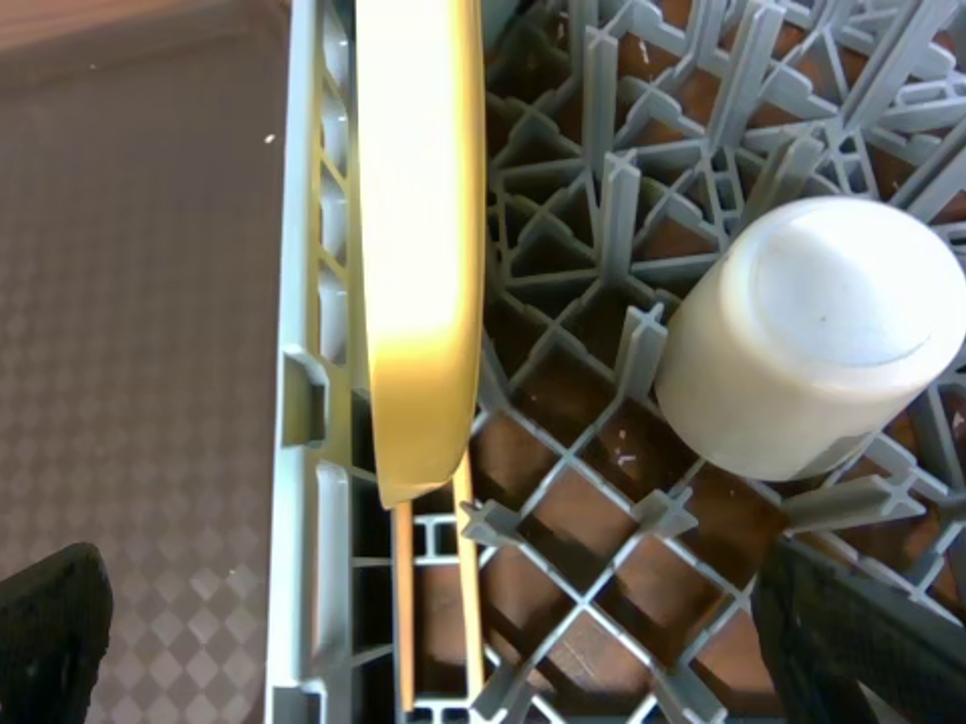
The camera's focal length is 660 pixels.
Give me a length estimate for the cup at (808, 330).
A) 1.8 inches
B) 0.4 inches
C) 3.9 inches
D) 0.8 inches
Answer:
C
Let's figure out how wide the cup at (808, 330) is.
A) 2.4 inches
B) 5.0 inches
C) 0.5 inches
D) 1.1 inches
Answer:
A
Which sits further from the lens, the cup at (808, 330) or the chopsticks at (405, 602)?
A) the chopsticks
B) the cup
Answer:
A
